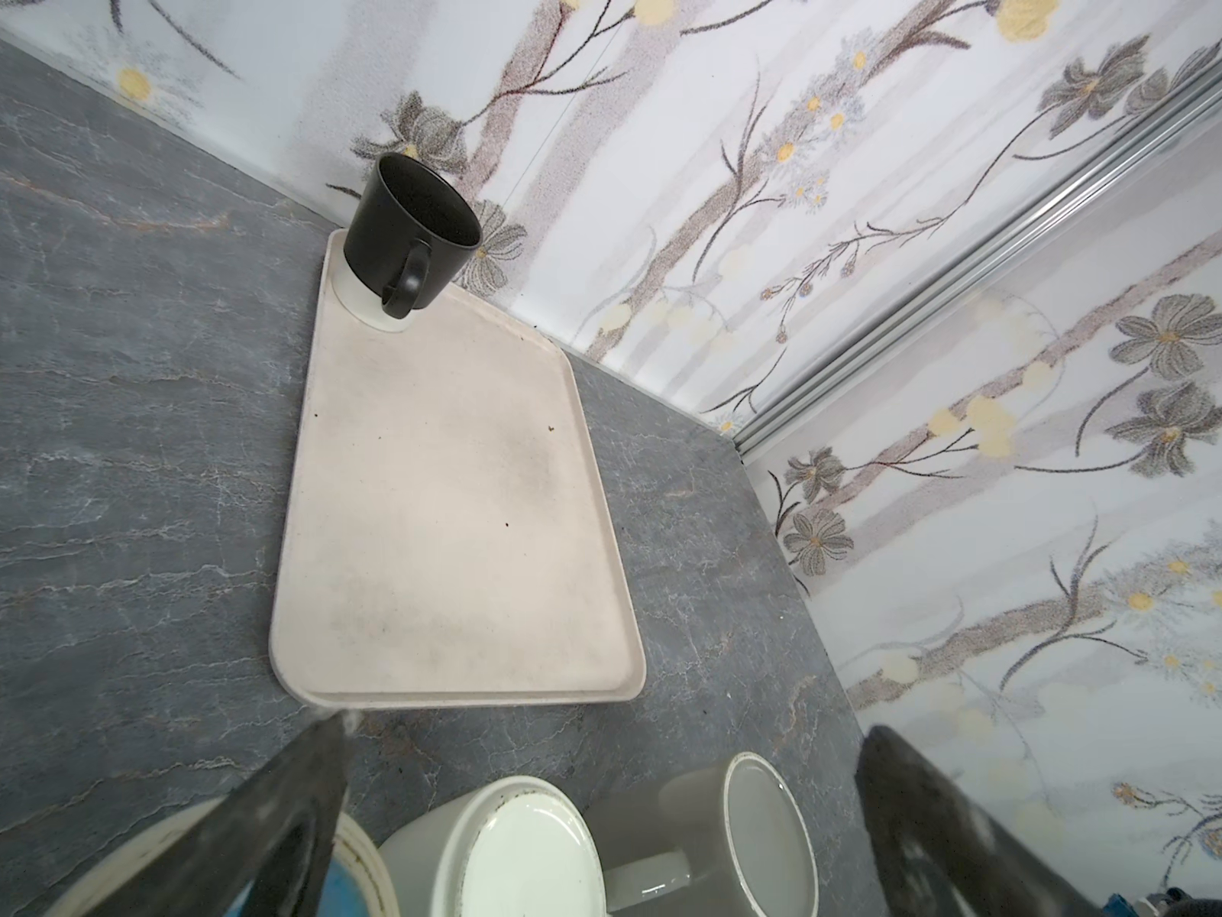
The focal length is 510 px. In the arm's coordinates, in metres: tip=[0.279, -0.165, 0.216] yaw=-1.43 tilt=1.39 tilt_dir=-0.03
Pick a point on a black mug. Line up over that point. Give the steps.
Black mug: pixel (414, 234)
Spot straight below the gripper: (364, 861)
Gap right in the image ≈ -0.076 m (as if seen from straight overhead; perspective puts the point's pixel right of the landing spot)
Gap up in the image ≈ 0.328 m
Image right, in the arm's axes = (cos(yaw), sin(yaw)) = (cos(-1.43), sin(-1.43)) = (0.140, -0.990)
Image up, in the arm's axes = (-sin(yaw), cos(yaw)) = (0.990, 0.140)
Move = gap right × image right + gap up × image up = -0.076 × (0.140, -0.990) + 0.328 × (0.990, 0.140) = (0.314, 0.121) m
Target = tip + move = (0.279, -0.165) + (0.314, 0.121) = (0.593, -0.044) m
Distance to move = √(0.314² + 0.121²) = 0.337 m
Lined up before the move (within 0.02 m)? 0.337 ≥ 0.02, so no
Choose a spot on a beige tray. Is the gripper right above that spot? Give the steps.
Beige tray: pixel (450, 590)
Spot straight below the gripper: (364, 861)
Gap right in the image ≈ 0.055 m
Gap up in the image ≈ 0.164 m
Image right, in the arm's axes = (cos(yaw), sin(yaw)) = (cos(-1.43), sin(-1.43)) = (0.140, -0.990)
Image up, in the arm's axes = (-sin(yaw), cos(yaw)) = (0.990, 0.140)
Move = gap right × image right + gap up × image up = 0.055 × (0.140, -0.990) + 0.164 × (0.990, 0.140) = (0.170, -0.031) m
Target = tip + move = (0.279, -0.165) + (0.170, -0.031) = (0.449, -0.196) m
Distance to move = √(0.170² + (-0.031)²) = 0.173 m
Lined up (within 0.02 m)? 0.173 ≥ 0.02, so no
